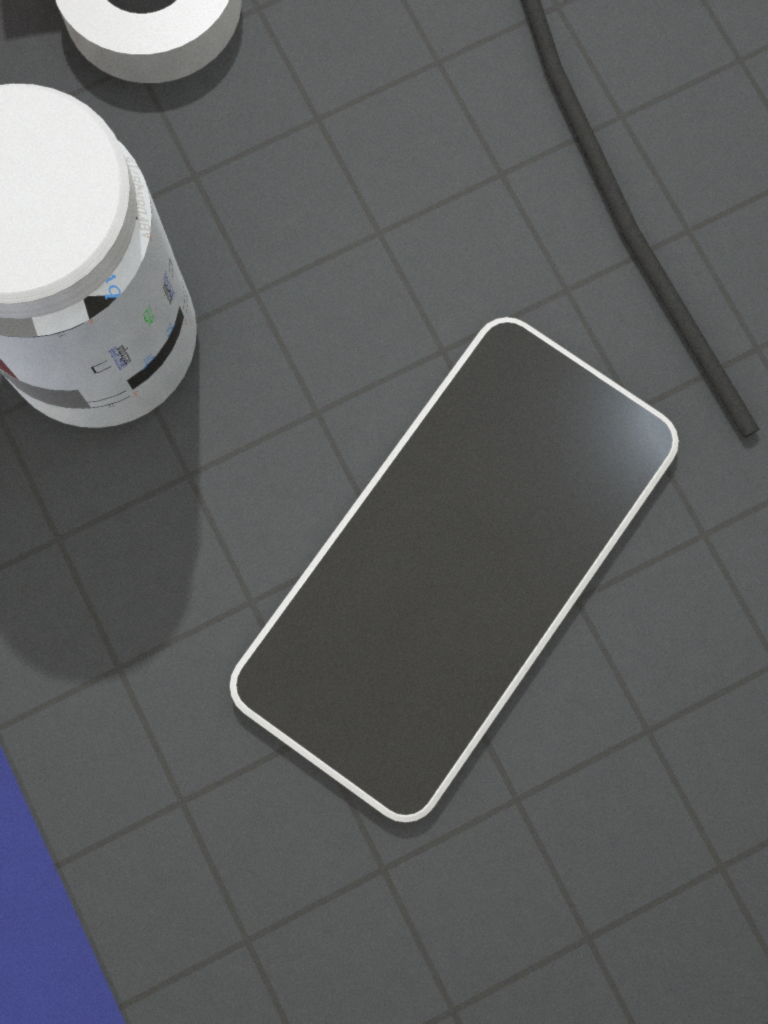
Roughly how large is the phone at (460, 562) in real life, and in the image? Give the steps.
Actual size ≈ 15.0 cm
Endpoints: (315, 763), (598, 372)
Size in the image = √((598 − 315)² + (763 − 372)²) = 483 px
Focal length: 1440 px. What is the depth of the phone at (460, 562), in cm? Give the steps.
Distance from the camera = focal length × actual size ÷ size in the image = 1440 × 15.0 ÷ 483 = 44.7 cm
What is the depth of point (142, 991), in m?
0.424
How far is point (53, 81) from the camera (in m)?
0.482
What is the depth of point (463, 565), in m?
0.440
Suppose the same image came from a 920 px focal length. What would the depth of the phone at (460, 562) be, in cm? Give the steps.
Distance from the camera = focal length × actual size ÷ size in the image = 920 × 15.0 ÷ 483 = 28.6 cm
